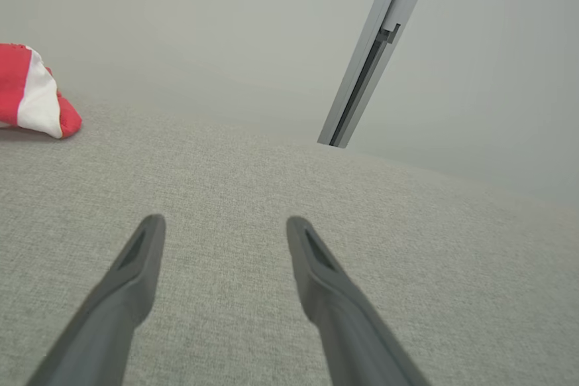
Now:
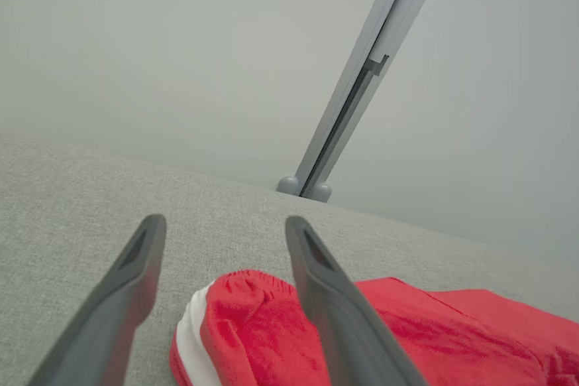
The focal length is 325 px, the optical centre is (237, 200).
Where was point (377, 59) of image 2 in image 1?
[390, 28]
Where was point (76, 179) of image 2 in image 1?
[141, 116]
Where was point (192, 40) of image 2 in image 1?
[224, 18]
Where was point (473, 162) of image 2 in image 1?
[488, 125]
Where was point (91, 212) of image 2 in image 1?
[156, 134]
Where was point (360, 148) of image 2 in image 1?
[377, 114]
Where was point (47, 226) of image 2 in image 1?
[126, 140]
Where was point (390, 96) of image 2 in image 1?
[404, 62]
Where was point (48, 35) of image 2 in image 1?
[102, 19]
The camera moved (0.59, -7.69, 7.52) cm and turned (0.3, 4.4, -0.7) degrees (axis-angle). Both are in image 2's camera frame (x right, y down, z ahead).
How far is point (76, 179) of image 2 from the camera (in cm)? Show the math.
Same point in image 1: (141, 116)
Lens distortion: small
Corrected for the turn = (141, 116) rotated by (-0.3, -4.4, 0.7) degrees = (114, 114)
Parallax in y = 114 - 179 = -65 px
Pixels from centre = 114 - 200 = -86 px
Depth = (focal length * move down - pixels from centre * move ahead) / parallax = (325 * (-7.69) - (-86) * 7.52) / (-65) = (-2499.25 - (-646.72)) / (-65) = -1852.53 / (-65) = 28.5 cm
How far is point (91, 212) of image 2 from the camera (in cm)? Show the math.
Same point in image 1: (156, 134)
Lens distortion: small
Corrected for the turn = (156, 134) rotated by (-0.3, -4.4, 0.7) degrees = (130, 133)
Parallax in y = 133 - 212 = -79 px
Pixels from centre = 133 - 200 = -67 px
Depth = (focal length * move down - pixels from centre * move ahead) / parallax = (325 * (-7.69) - (-67) * 7.52) / (-79) = (-2499.25 - (-503.84)) / (-79) = -1995.41 / (-79) = 25.3 cm
